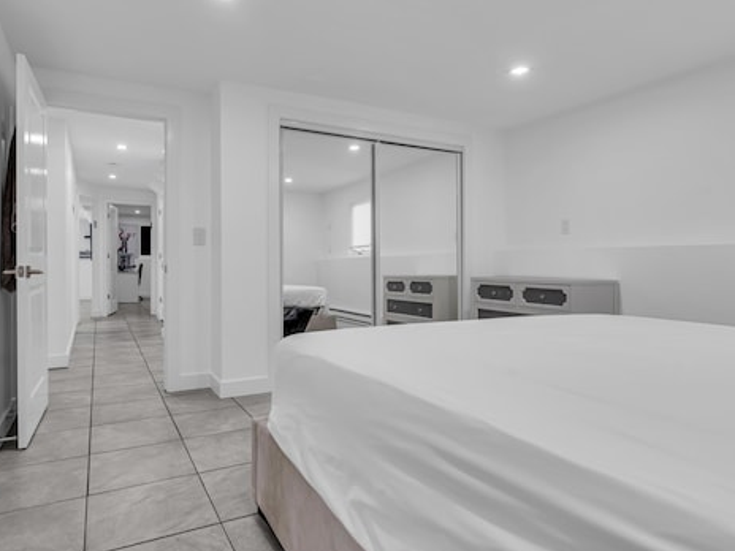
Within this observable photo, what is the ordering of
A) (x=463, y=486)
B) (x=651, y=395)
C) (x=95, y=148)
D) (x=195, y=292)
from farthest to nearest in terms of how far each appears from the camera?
(x=95, y=148)
(x=195, y=292)
(x=651, y=395)
(x=463, y=486)

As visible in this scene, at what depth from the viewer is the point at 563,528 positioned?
620mm

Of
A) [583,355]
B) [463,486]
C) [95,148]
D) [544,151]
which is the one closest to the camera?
[463,486]

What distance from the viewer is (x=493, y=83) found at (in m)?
3.46

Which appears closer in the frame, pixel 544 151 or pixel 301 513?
pixel 301 513

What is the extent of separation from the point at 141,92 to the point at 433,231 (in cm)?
270

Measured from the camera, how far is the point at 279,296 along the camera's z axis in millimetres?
3539

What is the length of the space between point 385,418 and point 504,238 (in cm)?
406

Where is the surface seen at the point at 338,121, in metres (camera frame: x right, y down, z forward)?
(-0.24, -1.26, 3.77)

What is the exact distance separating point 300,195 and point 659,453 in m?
3.34

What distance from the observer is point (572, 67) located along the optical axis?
3203 mm

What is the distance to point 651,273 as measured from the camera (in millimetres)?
3473

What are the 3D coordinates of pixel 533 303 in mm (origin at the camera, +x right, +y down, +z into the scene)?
(1290, 209, 3847)

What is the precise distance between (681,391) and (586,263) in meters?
3.21

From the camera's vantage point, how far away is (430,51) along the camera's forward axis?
2.91 metres

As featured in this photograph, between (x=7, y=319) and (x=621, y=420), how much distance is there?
10.3 ft

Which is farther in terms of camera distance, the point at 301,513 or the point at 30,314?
the point at 30,314

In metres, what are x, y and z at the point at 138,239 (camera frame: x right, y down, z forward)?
(-5.96, -0.94, 11.81)

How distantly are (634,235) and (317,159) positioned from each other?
248 centimetres

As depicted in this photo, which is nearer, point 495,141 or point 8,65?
point 8,65

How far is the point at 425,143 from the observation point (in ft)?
14.0

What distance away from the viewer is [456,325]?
189 cm

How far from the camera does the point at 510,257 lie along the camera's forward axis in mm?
4590
